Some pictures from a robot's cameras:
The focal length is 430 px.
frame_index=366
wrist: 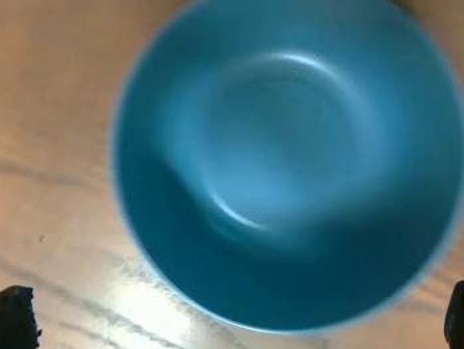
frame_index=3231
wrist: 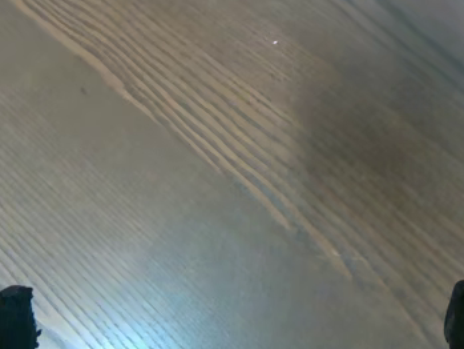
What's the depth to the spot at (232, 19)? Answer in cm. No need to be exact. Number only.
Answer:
41
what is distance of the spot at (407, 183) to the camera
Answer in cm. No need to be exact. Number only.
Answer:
38
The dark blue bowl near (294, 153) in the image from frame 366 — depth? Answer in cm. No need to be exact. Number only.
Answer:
26
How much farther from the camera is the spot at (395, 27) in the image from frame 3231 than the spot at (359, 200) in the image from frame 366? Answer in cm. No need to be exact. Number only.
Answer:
15
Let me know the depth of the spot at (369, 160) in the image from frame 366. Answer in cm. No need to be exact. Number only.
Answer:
25
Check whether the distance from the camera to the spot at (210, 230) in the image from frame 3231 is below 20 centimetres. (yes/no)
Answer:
no
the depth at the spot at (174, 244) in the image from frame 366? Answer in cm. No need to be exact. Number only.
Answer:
22
